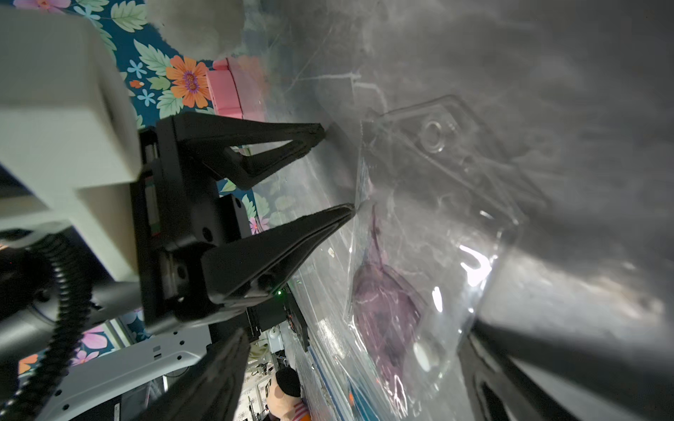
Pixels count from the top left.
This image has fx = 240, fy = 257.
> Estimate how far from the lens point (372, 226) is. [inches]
Approx. 4.9in
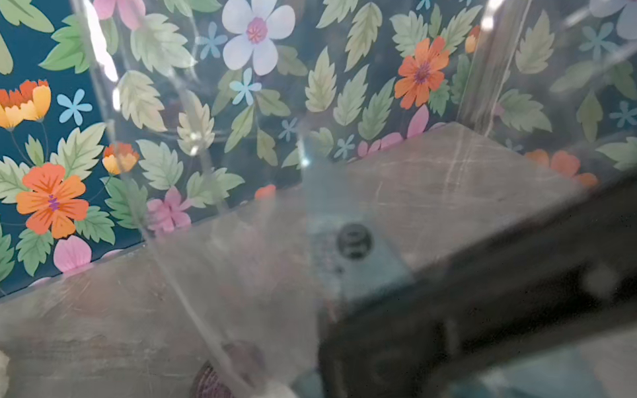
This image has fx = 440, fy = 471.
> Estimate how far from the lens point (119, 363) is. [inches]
Approx. 14.0in
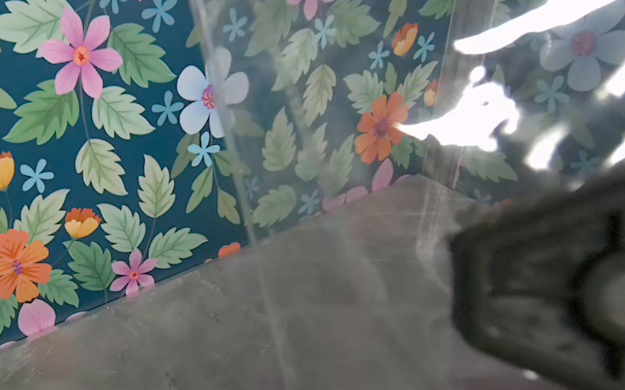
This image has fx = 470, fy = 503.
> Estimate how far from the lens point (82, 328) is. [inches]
Approx. 18.2in
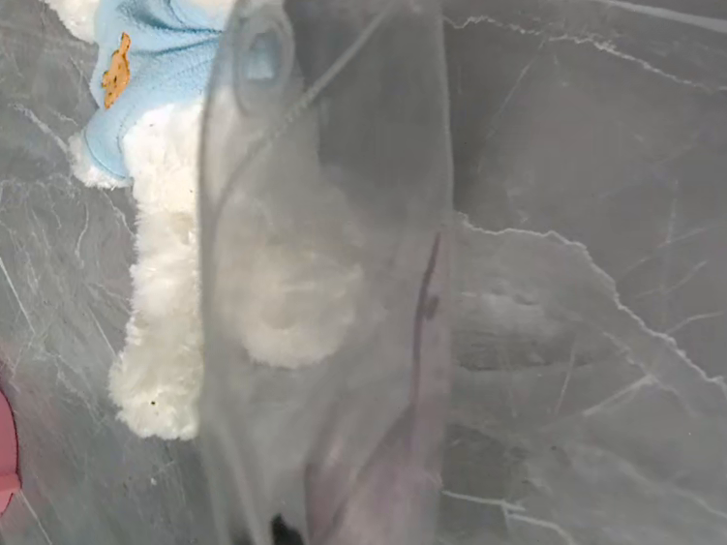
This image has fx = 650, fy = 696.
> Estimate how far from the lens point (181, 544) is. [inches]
Approx. 15.8in
